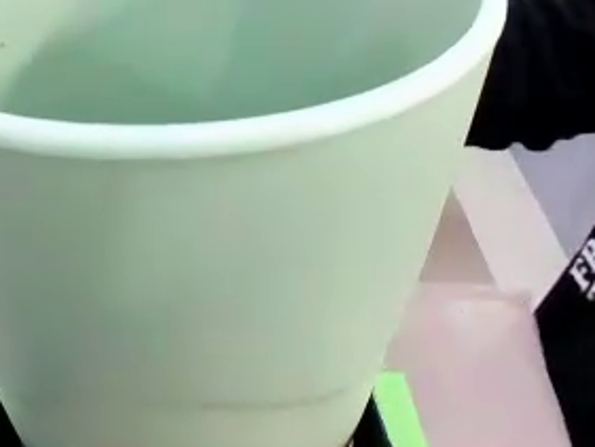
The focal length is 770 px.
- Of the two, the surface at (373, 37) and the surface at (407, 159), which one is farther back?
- the surface at (373, 37)
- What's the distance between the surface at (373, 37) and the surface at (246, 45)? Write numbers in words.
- two centimetres
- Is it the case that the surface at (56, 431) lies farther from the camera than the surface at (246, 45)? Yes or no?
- no
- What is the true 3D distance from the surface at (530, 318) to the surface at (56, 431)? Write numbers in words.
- fifty-two centimetres
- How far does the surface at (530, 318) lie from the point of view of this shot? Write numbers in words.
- fifty-seven centimetres
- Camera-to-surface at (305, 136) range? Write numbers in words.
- six centimetres
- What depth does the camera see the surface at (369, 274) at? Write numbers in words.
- eight centimetres
